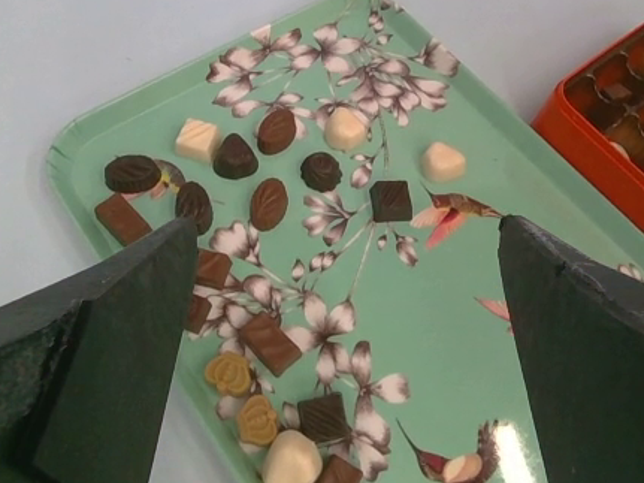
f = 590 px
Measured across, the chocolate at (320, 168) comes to 3 centimeters.
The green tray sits 36 centimeters from the camera.
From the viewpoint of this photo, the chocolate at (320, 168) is 41 centimeters away.
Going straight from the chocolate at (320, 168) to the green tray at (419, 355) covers 14 centimeters.
